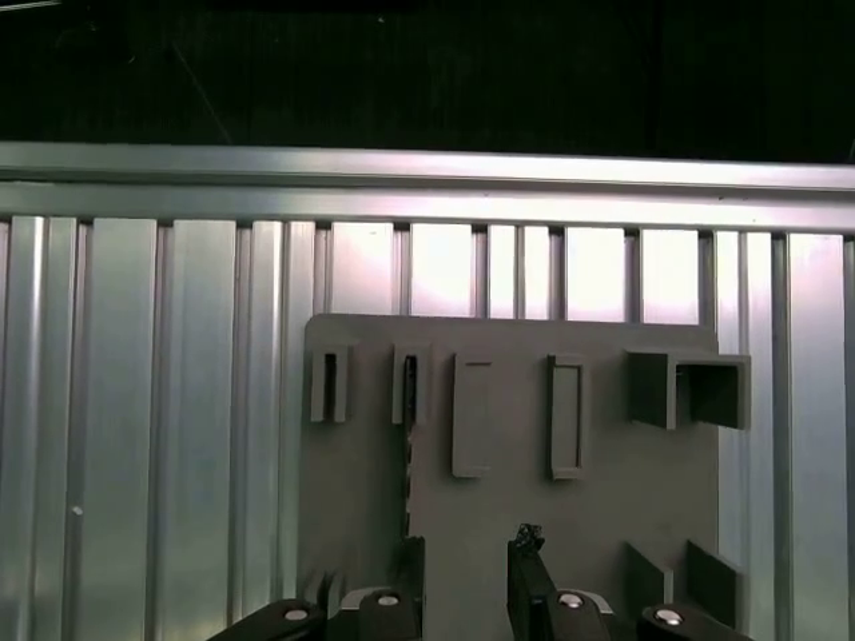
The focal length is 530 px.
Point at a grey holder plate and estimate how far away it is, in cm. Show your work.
Pixel: (529, 434)
Edges: (301, 475), (716, 487)
Apparent size = sqrt((716 - 301)^2 + (487 - 475)^2) = 415 px
True size: about 20.6 cm
Distance from the camera = focal length * true size / apparent size = 530 * 20.6 / 415 = 26.3 cm
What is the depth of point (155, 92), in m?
1.048
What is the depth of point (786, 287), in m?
0.274
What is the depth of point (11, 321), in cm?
25.7
